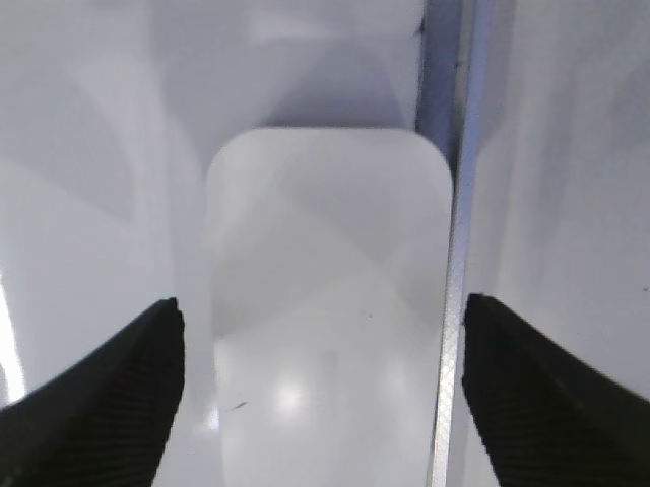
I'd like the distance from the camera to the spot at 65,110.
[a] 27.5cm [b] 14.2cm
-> b
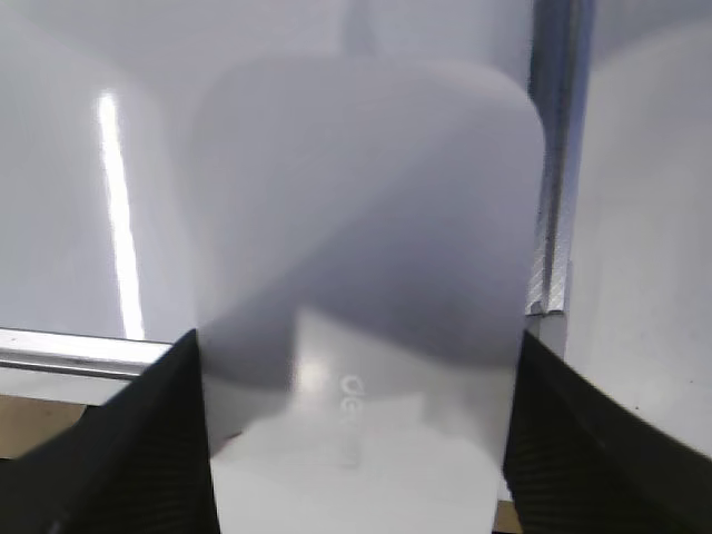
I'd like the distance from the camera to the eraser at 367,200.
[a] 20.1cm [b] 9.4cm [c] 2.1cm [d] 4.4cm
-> b
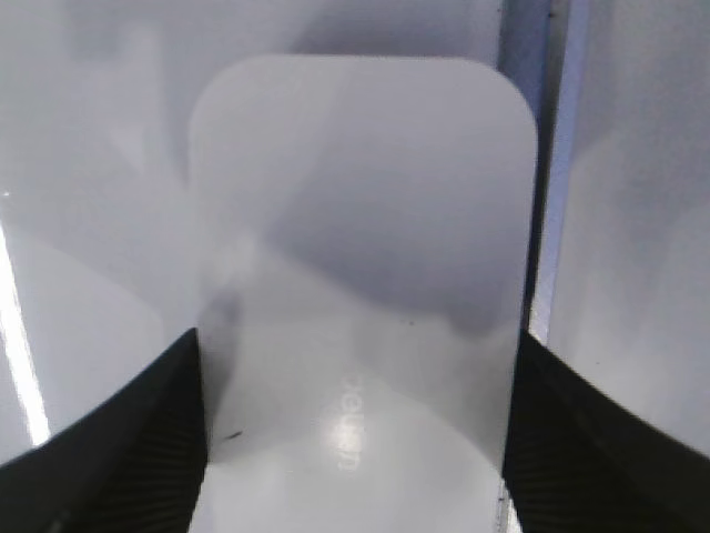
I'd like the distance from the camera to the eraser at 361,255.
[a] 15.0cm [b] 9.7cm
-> b
